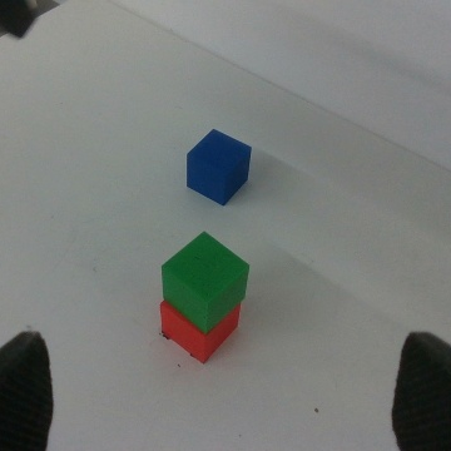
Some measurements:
Input: How much reach is still needed along the approach axis to get level with the green cube at (206,273)? Round it.
Output: 29 centimetres.
Input: How far is the red cube at (199,343) from the end effector fingertips? Round it.
Output: 37 centimetres.
